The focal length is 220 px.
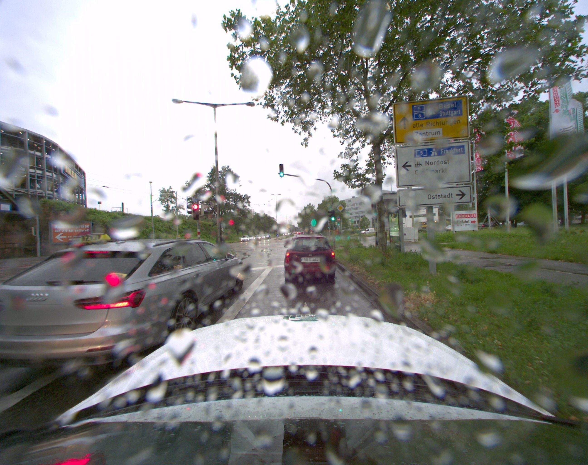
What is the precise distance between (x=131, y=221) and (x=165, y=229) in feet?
23.7

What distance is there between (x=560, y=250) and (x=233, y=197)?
216 feet

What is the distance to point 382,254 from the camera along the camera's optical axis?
26.8 ft

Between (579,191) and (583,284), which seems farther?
(579,191)

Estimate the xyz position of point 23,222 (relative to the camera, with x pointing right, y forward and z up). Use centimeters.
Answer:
(-3315, 2653, 99)

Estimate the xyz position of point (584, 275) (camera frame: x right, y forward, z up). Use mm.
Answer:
(7574, 5827, -1158)

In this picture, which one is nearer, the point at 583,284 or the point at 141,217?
the point at 583,284

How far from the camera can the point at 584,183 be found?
7.34m

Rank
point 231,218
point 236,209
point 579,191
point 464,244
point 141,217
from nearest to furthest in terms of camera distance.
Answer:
1. point 579,191
2. point 464,244
3. point 141,217
4. point 231,218
5. point 236,209

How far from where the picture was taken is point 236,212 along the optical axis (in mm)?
62479

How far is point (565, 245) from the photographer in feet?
34.3

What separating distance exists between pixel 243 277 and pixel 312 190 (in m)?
11.2

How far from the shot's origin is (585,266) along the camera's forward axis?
6.91 meters

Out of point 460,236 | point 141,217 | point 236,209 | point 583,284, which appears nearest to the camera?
point 583,284

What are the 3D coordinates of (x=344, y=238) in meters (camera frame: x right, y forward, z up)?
(4.61, 21.68, -0.74)

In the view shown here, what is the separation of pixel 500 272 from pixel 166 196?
169 ft

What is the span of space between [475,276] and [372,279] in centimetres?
243

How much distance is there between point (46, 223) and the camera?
90.7ft

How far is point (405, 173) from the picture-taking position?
6.18 metres

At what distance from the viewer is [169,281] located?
113 inches

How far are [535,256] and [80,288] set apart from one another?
1371 cm

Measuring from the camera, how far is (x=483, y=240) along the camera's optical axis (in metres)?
13.8

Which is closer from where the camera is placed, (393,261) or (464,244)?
(393,261)
